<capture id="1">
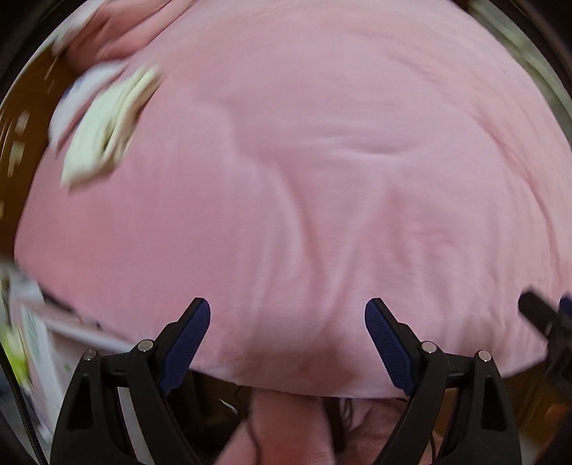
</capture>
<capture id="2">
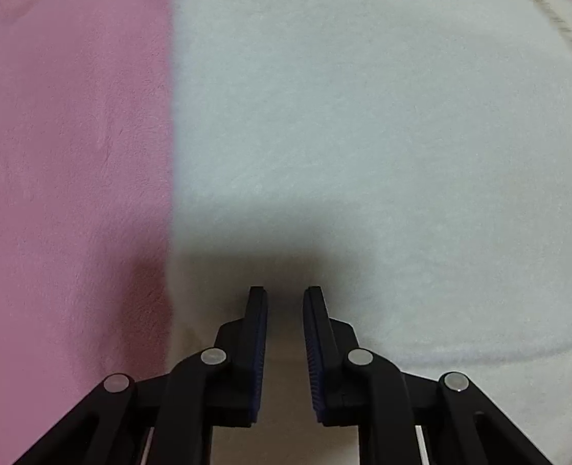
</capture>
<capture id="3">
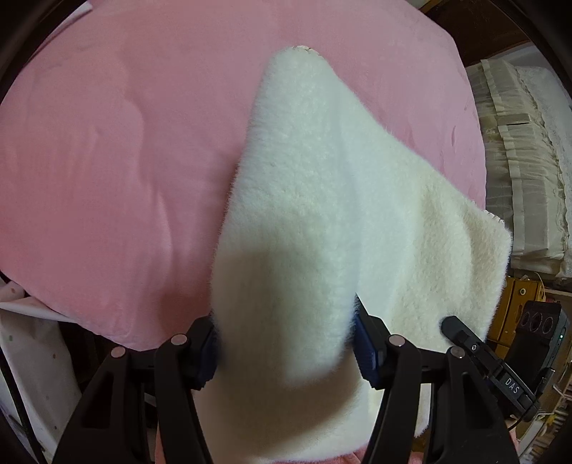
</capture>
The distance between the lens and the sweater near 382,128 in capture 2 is 5 inches.
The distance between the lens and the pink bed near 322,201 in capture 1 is 8 inches.
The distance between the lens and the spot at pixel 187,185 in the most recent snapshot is 10 inches.
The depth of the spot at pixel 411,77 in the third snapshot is 15 inches.
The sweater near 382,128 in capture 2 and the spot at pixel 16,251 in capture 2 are 8 inches apart.
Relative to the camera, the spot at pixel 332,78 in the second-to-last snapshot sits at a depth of 5 inches.
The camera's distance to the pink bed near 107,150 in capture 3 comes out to 9 inches.
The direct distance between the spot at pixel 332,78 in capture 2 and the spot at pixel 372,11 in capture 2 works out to 2 inches.
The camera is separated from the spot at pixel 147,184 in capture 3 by 10 inches.
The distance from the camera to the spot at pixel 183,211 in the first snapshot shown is 9 inches.
